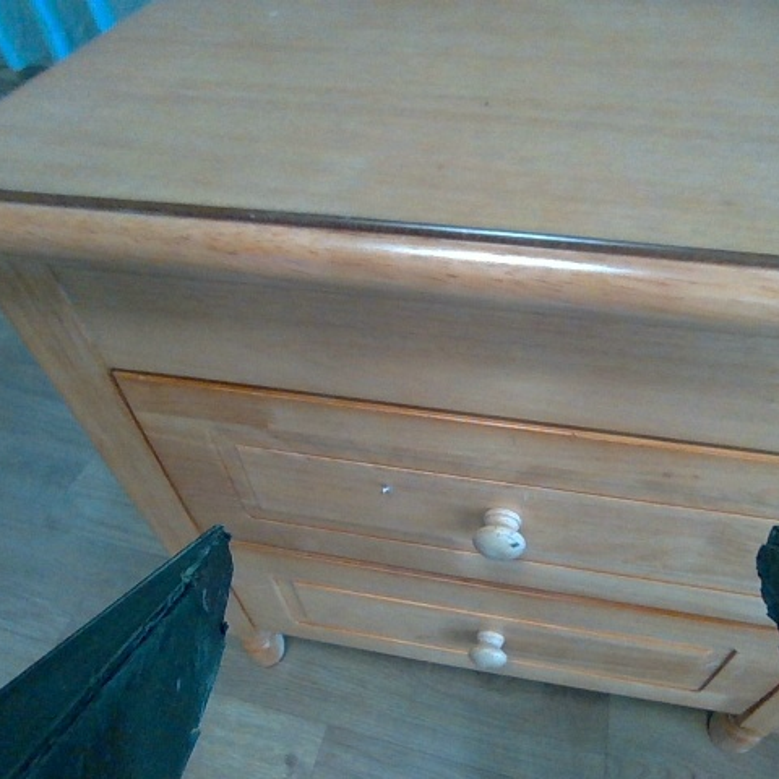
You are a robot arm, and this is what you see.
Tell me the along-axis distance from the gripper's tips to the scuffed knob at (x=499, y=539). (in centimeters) 15.2 centimeters
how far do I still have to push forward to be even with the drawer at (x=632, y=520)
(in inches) 6.1 inches
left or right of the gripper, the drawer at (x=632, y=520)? Right
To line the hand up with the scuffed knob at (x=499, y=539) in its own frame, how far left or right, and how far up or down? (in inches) 0.9 inches to the right, then 5.5 inches down
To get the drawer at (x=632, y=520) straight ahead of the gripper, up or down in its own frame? Down
